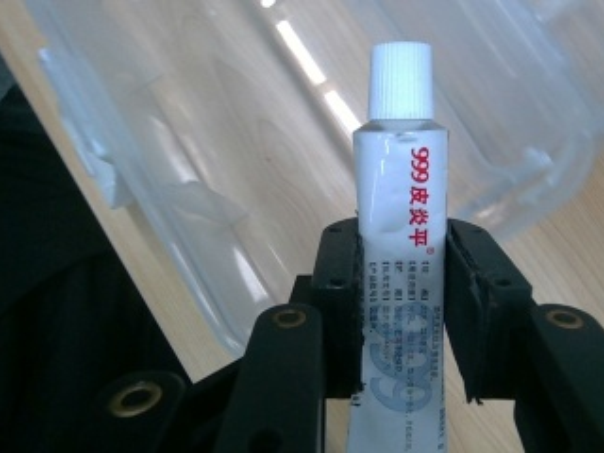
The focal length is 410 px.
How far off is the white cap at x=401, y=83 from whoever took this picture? 9.4 cm
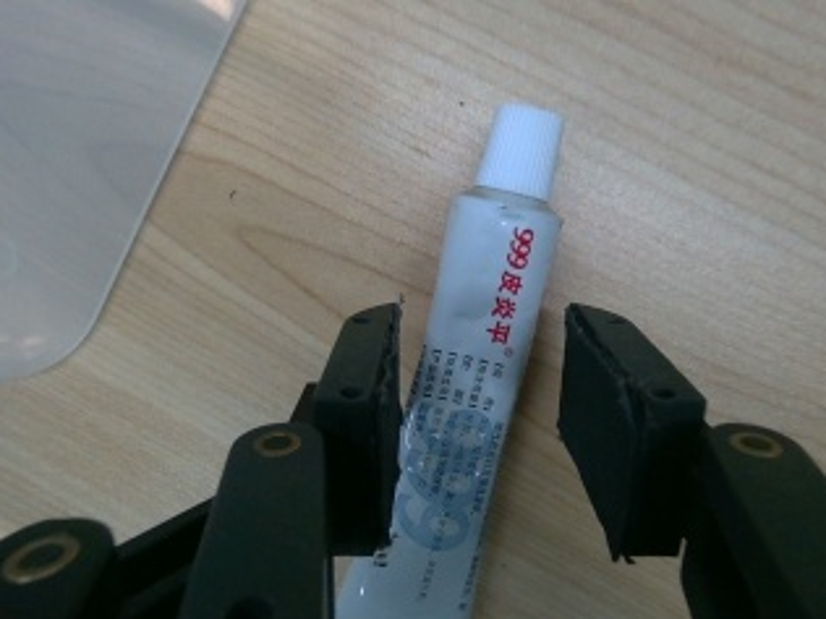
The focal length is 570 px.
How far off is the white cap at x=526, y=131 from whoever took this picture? 11.0 cm
